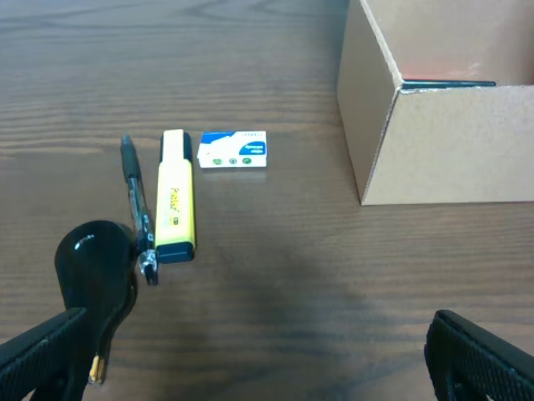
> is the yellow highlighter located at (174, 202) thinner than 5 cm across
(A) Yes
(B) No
A
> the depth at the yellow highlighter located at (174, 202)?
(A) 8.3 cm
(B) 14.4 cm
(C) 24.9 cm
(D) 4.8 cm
C
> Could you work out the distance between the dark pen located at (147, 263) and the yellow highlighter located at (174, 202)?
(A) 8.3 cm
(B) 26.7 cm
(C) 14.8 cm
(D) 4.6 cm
D
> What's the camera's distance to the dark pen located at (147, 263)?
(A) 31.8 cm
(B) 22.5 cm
B
